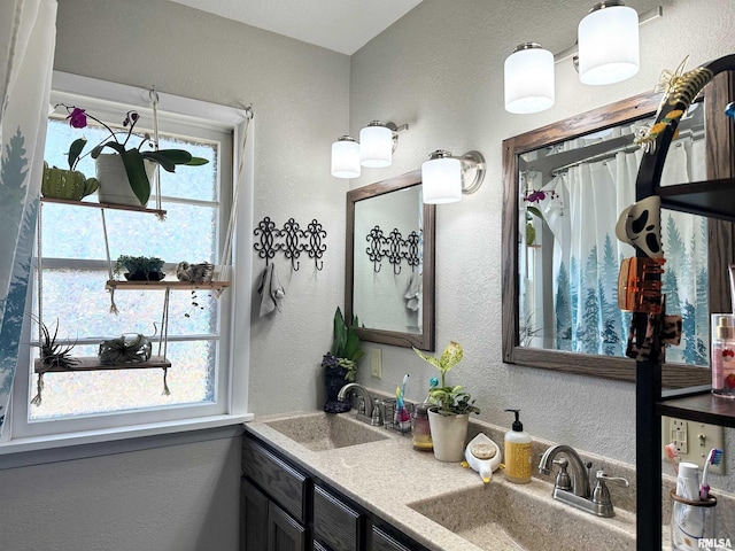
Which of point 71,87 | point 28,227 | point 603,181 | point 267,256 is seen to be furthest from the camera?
point 267,256

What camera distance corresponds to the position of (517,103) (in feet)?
4.81

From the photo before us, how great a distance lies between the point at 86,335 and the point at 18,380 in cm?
26

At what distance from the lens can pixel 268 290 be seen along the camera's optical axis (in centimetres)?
221

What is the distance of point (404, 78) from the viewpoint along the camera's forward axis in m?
2.16

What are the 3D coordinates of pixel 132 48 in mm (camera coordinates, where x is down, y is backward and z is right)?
(-889, -2021, -921)

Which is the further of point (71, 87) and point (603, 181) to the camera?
point (71, 87)

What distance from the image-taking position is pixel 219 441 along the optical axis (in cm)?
212

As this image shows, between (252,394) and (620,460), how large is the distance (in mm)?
1452

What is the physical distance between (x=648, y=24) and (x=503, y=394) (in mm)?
1107

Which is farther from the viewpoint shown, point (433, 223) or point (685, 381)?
point (433, 223)

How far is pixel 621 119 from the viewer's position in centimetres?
133

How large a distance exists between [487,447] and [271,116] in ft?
5.39

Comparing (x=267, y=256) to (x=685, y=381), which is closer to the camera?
(x=685, y=381)

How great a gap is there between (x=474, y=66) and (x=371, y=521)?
4.91 feet

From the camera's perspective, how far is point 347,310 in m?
2.43

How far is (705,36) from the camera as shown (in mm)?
1186

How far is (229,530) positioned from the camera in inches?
84.0

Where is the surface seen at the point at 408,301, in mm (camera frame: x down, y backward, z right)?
(104, -2066, 163)

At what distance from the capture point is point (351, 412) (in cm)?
229

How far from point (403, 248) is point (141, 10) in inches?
55.1

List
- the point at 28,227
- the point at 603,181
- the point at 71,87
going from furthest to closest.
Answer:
1. the point at 71,87
2. the point at 603,181
3. the point at 28,227

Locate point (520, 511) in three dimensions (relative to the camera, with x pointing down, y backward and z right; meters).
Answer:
(0.65, -1.41, 0.42)
